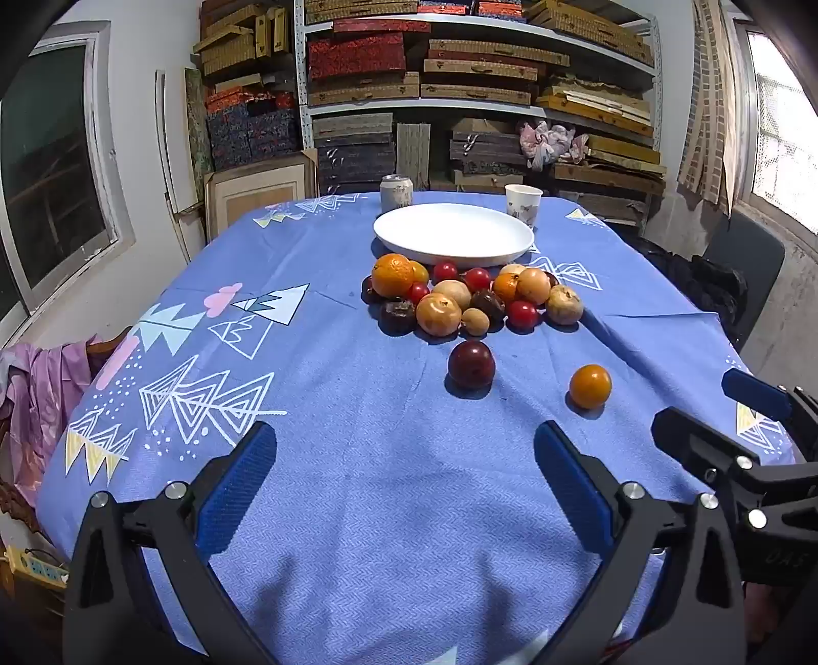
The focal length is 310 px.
If the small orange fruit at 590,385 were knocked straight sideways toward the closer of the photo's left and right edges, which edge would it head for, left or right?
A: left
B: right

B

Which thirds line would the small orange fruit at 590,385 have to cross the centre of the frame to reach: left or right?
A: left
B: right

A

If the camera focused exactly on the small orange fruit at 590,385, would the paper cup be blurred because it lies in front of the focus or behind the focus?
A: in front of the focus
B: behind the focus

B

